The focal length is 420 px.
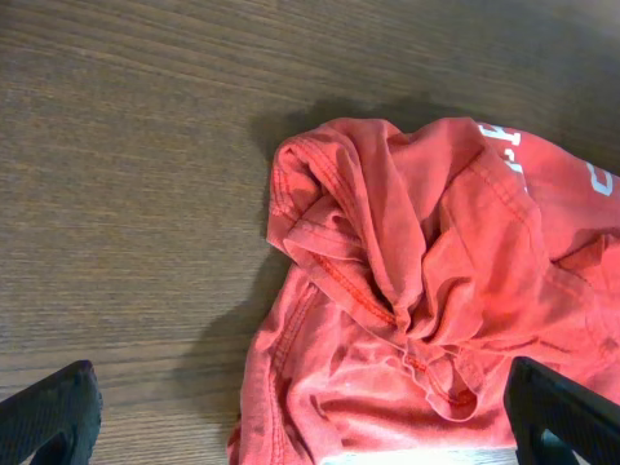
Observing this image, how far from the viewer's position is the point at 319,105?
251 millimetres

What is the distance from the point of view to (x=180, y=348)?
0.718 ft

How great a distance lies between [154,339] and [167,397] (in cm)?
3.1

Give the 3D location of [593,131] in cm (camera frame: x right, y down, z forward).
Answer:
(23.1, -8.3, 34.1)

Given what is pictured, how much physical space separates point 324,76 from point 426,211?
0.101 m

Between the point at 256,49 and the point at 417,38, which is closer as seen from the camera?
the point at 256,49

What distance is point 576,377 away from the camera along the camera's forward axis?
11.71 inches

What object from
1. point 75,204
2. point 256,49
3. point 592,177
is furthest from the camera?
point 592,177

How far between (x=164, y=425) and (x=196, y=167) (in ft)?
0.446

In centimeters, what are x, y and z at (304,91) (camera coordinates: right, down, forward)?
(-0.3, -8.3, 24.8)

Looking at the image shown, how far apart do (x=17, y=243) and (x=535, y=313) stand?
288 millimetres

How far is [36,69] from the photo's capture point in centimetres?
19.7

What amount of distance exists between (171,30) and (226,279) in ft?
0.446

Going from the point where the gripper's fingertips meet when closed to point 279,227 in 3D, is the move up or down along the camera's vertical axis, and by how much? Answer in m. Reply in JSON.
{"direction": "up", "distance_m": 0.036}

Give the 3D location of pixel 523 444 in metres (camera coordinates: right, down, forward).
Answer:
(0.045, 0.045, 0.089)

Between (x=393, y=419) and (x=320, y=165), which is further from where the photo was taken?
(x=393, y=419)

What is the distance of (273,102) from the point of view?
0.240m

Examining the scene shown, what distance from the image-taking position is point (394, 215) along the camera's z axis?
8.38 inches

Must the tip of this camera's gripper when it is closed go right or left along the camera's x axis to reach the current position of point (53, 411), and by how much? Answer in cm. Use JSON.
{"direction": "left", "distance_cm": 4.6}

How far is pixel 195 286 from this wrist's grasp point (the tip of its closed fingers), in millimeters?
140

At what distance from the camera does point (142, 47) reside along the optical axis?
215 mm

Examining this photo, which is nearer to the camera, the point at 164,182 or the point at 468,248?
the point at 164,182

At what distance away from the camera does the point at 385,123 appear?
22.7 centimetres

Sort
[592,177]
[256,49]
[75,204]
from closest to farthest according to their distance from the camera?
[75,204] → [256,49] → [592,177]

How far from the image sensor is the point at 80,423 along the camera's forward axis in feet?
0.284

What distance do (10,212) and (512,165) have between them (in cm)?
28.3

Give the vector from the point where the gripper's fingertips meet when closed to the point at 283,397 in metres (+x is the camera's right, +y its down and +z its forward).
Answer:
(-0.012, 0.052, 0.124)
